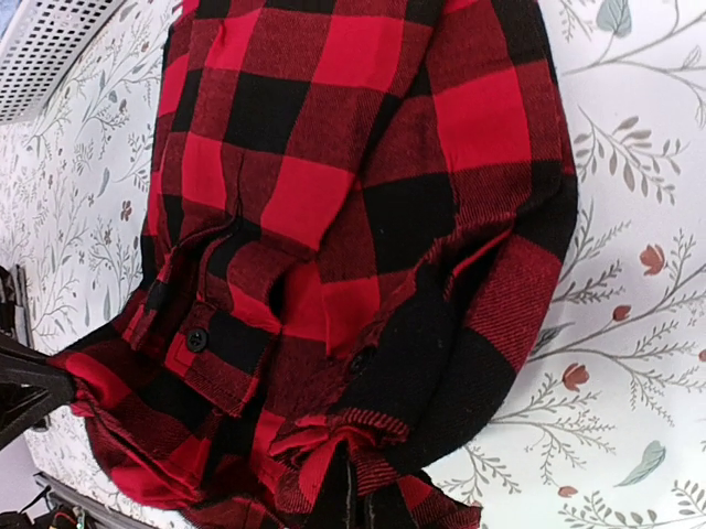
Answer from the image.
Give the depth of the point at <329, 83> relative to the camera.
around 153mm
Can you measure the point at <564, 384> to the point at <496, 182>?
around 86mm
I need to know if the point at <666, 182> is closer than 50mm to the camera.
nope
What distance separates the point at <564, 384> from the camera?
around 132mm
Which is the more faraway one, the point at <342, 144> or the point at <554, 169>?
the point at <342, 144>
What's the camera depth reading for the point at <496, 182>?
around 132mm
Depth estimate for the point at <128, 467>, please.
around 137mm
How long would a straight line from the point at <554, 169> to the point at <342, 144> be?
around 86mm
